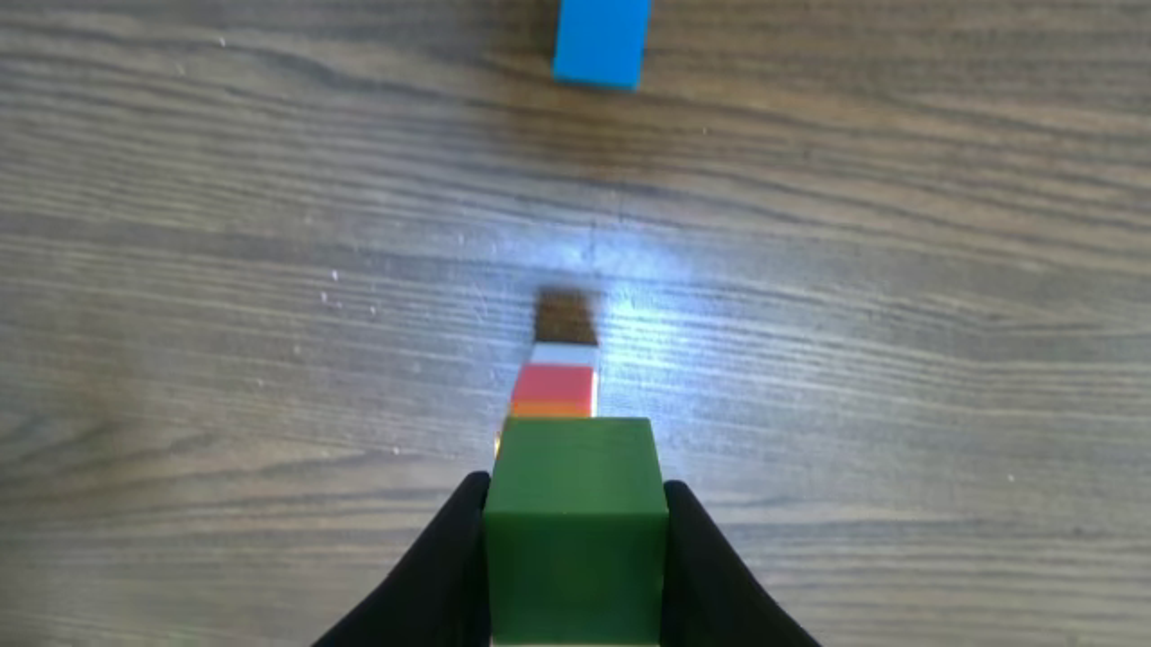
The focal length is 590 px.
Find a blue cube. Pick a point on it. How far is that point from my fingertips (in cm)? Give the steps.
Where the fingertips would meet: pixel (574, 510), depth ≈ 9.9 cm
Blue cube: pixel (601, 38), depth ≈ 17.3 cm
Ahead = object depth - fingertip depth = 17.3 - 9.9 = 7.4 cm
Right of the fingertips ≈ 0.8 cm
Down from the fingertips ≈ -11.6 cm
Total distance = sqrt(ahead^2 + right^2 + down^2) = sqrt(7.4^2 + 0.8^2 + (-11.6)^2) = 13.8 cm
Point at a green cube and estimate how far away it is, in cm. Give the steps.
Position in the image: (578, 504)
Opposite edges: (486, 531), (666, 531)
Size in pixels = 666 - 486 = 180 px
Physical size ≈ 2.5 cm
Depth = focal length * physical size / size in pixels = 590 * 2.5 / 180 = 8.2 cm
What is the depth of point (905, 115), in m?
0.20
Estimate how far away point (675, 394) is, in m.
0.24
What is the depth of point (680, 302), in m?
0.23
